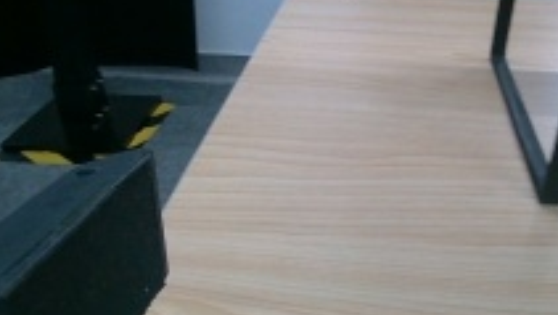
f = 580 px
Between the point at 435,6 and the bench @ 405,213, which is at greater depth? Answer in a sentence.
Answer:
Of the point at 435,6 and the bench @ 405,213, the one with the larger depth is the point at 435,6.
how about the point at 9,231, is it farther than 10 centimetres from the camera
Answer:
nope
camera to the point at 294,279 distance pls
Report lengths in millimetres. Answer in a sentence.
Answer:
The point at 294,279 sits 276 millimetres from the camera.
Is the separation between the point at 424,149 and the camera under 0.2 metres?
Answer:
nope
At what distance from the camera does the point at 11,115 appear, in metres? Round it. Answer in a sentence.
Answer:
The camera is separated from the point at 11,115 by 1.86 metres.
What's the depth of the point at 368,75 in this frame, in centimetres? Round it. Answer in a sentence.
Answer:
From the viewpoint of this photo, the point at 368,75 is 48 centimetres away.
